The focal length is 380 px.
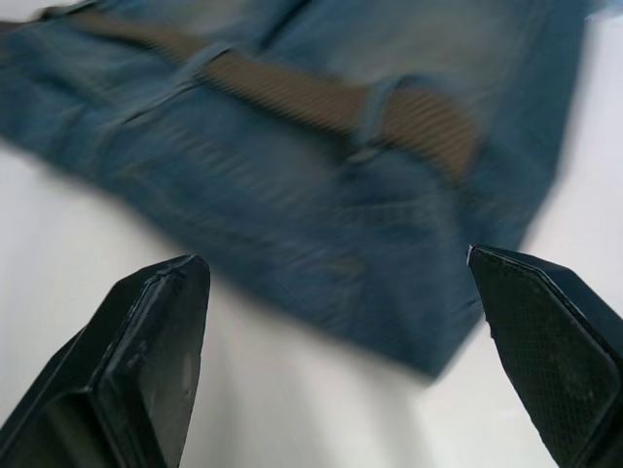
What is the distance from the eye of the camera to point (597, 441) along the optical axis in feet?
0.195

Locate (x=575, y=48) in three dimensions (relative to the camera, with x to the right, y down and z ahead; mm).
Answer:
(173, -119, 243)

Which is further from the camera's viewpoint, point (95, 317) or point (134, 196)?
point (134, 196)

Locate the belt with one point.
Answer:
(321, 98)

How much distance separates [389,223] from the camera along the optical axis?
16.2cm

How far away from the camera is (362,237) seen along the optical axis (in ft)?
0.536

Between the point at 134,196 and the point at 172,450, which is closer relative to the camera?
the point at 172,450

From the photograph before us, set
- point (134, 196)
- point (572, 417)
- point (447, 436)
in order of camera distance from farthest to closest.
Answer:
point (134, 196), point (447, 436), point (572, 417)

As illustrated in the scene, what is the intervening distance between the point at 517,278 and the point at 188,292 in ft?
0.231

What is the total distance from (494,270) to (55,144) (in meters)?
0.244

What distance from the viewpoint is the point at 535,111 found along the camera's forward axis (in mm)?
213

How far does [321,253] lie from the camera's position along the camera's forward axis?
16.5 cm

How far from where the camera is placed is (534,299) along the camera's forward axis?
0.242ft

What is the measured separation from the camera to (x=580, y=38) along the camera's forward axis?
0.811 feet

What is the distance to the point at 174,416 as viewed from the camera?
69 mm

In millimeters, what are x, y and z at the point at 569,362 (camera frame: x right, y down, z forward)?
(45, 23, 64)

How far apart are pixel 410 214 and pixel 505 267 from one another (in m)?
0.077

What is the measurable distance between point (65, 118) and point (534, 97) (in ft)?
0.924
